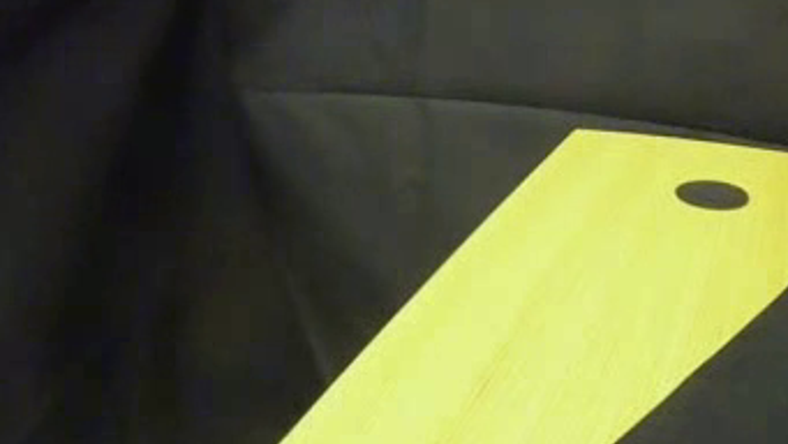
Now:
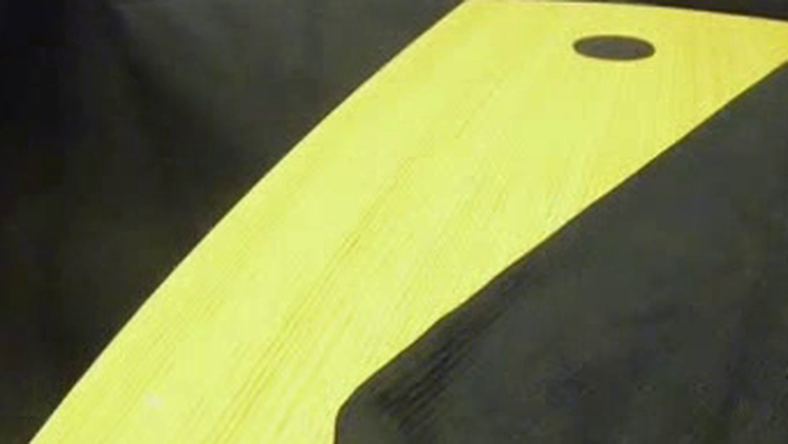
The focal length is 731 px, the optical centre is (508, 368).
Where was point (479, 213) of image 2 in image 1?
[595, 359]
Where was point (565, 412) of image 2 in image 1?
out of view
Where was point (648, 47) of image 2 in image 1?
[742, 195]
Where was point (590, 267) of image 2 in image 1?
[689, 417]
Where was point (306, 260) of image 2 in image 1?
[446, 392]
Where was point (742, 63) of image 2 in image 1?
out of view
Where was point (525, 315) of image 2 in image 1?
out of view
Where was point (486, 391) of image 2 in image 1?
out of view
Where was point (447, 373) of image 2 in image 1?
out of view
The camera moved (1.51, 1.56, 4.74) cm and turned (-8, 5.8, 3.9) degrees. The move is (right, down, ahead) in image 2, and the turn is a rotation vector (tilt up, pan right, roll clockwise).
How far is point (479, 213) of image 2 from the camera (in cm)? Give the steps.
In image 1: (595, 359)
Lens distortion: too large to triangulate
Depth ≈ 26.7 cm
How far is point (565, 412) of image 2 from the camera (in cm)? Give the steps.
In image 1: out of view, so can't triangulate
Depth ≈ 18.5 cm
